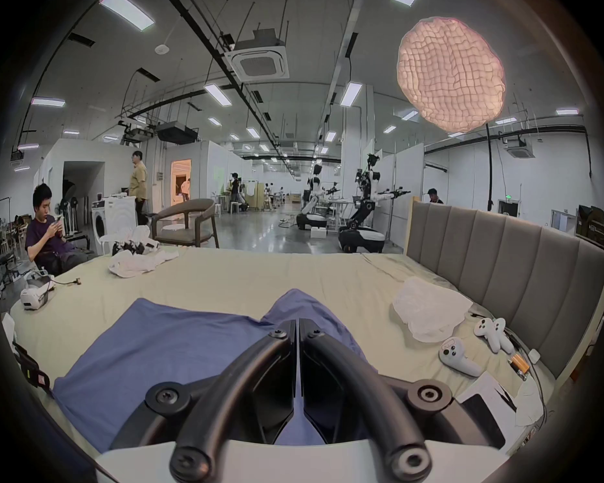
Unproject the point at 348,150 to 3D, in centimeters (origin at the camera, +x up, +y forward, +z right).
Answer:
(305.7, 554.6, 156.8)

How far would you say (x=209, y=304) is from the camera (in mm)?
502

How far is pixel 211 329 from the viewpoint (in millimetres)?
395

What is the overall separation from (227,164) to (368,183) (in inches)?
256.43

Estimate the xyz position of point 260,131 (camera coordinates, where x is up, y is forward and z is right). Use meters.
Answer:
(4.879, 7.048, -1.828)

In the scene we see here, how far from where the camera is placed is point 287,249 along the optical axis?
9.341ft

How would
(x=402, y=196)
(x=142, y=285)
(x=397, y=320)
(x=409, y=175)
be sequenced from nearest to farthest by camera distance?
(x=397, y=320), (x=142, y=285), (x=409, y=175), (x=402, y=196)

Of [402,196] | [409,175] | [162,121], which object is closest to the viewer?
[409,175]

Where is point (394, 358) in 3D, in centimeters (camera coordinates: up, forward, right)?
(-26.6, 32.8, 21.1)

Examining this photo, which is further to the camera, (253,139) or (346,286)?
(253,139)

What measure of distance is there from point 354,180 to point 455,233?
5.555m

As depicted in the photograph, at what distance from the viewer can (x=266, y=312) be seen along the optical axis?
498 millimetres

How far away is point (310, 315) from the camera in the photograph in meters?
0.482

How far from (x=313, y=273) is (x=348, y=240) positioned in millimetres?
1933

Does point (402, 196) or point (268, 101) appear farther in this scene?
point (268, 101)

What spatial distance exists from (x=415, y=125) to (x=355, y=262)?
8.620m

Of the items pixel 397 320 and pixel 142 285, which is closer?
pixel 397 320

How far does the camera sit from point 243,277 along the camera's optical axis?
71.2cm

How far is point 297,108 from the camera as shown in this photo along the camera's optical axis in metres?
6.180

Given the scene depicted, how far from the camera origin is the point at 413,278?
1.714ft

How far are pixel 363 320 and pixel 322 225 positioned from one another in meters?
3.650

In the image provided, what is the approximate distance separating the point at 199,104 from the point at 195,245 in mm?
7338

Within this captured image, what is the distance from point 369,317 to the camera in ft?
1.601
